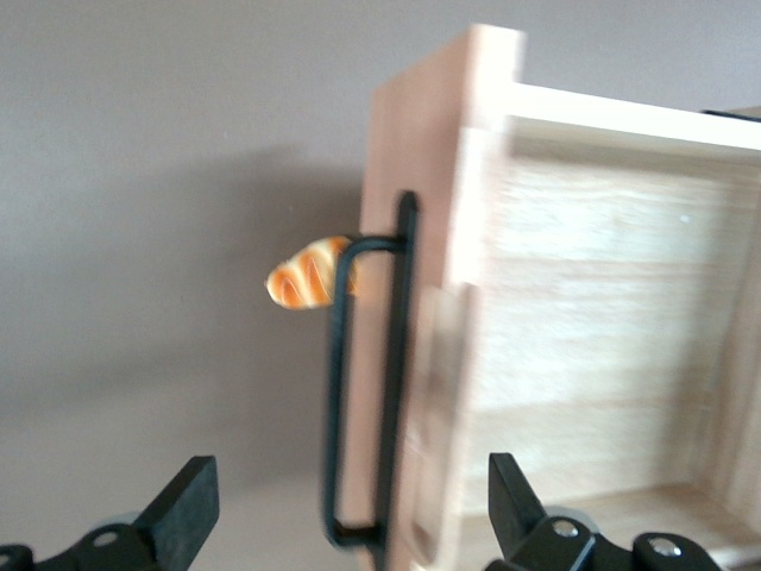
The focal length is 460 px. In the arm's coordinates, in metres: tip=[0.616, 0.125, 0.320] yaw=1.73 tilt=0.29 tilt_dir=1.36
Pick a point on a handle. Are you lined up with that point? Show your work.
Handle: pixel (337, 381)
Where the gripper would land: (284, 268)
Gap right in the image ≈ 0.007 m
Gap up in the image ≈ -0.008 m
Image right, in the arm's axes = (cos(yaw), sin(yaw)) = (cos(1.73), sin(1.73)) = (-0.159, 0.987)
Image up, in the arm's axes = (-sin(yaw), cos(yaw)) = (-0.987, -0.159)
Move = gap right · image right + gap up · image up = 0.007 · (-0.159, 0.987) + (-0.008) · (-0.987, -0.159) = (0.007, 0.008) m
New position = tip + move = (0.616, 0.125) + (0.007, 0.008) = (0.623, 0.133) m
Length of the move = √(0.007² + 0.008²) = 0.011 m
Lined up (within 0.02 m)? 0.011 < 0.02, so yes
